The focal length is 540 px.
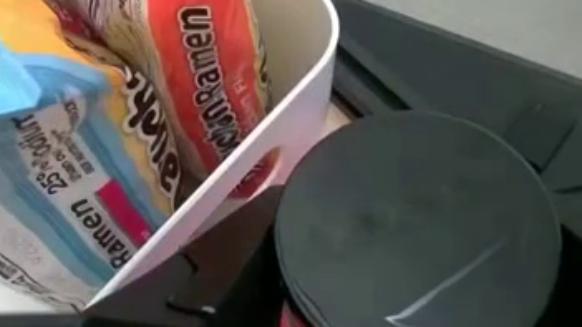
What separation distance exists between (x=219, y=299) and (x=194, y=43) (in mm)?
72

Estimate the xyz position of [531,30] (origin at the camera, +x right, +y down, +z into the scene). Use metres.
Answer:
(0.614, -0.338, 1.281)

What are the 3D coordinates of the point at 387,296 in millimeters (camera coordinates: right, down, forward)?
(13, 18, 73)

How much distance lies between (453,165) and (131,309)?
4.9 cm

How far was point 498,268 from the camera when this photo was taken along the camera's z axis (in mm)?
73

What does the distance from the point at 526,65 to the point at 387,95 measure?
0.548 metres

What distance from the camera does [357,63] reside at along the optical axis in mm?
207

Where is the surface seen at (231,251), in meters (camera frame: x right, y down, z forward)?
(-0.008, 0.012, 0.077)

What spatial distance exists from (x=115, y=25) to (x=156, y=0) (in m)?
0.028

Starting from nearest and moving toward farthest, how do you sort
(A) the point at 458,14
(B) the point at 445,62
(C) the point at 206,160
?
1. (C) the point at 206,160
2. (B) the point at 445,62
3. (A) the point at 458,14

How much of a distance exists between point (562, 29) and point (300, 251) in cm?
142.9

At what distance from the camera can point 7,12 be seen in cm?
9.8

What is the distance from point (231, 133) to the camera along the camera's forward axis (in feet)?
0.486

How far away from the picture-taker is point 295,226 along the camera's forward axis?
3.13 inches

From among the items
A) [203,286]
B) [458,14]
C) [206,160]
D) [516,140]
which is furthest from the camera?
[458,14]

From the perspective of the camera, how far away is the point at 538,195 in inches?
3.06

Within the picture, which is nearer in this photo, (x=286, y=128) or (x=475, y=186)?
(x=475, y=186)

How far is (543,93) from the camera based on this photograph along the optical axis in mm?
640

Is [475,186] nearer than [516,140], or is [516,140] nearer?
[475,186]

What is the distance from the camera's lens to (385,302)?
0.073 metres

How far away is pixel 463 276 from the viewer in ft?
0.240

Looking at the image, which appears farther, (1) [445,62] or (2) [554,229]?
(1) [445,62]
